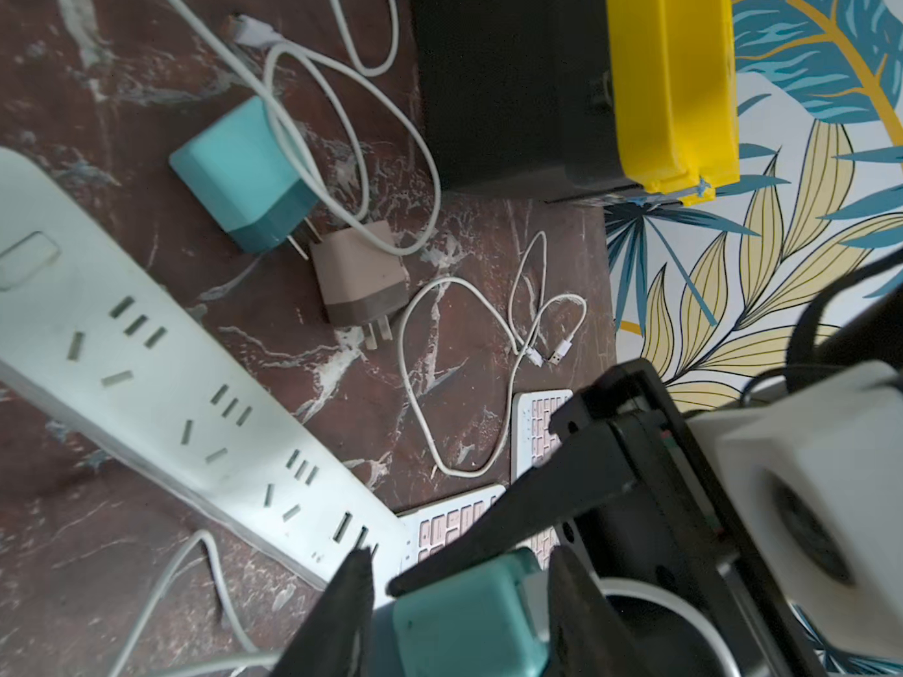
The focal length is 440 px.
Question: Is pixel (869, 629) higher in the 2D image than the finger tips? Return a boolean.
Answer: False.

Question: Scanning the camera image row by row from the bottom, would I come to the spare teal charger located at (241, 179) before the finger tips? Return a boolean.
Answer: False.

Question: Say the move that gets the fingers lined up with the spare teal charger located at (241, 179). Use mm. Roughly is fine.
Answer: Move 82 mm left and 57 mm up.

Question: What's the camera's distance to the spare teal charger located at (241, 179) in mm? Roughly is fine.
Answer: 166 mm.

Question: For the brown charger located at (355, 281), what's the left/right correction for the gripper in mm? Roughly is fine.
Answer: Best guess: 50 mm left.

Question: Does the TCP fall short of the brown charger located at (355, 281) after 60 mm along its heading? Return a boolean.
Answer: true

